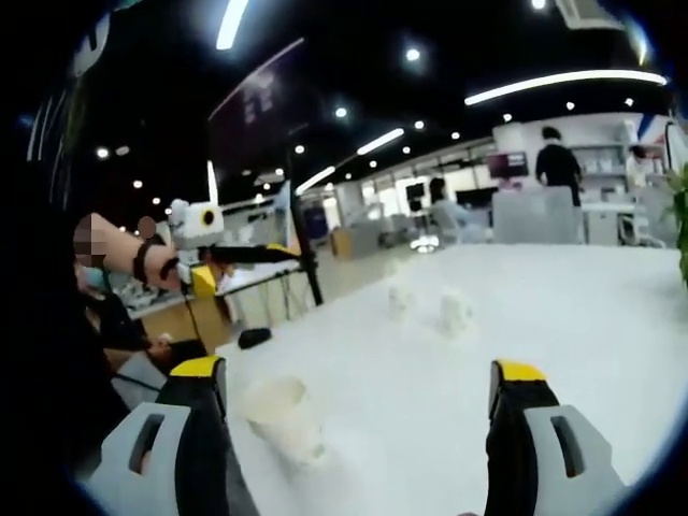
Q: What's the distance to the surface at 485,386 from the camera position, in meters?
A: approximately 0.239 meters
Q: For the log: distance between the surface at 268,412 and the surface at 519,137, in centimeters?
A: approximately 535.8 centimeters
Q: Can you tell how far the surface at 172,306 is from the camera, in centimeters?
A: approximately 135.9 centimeters
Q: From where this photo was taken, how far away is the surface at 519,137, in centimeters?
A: approximately 325.4 centimeters
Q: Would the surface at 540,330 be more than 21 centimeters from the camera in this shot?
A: yep
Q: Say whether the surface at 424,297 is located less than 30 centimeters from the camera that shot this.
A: nope
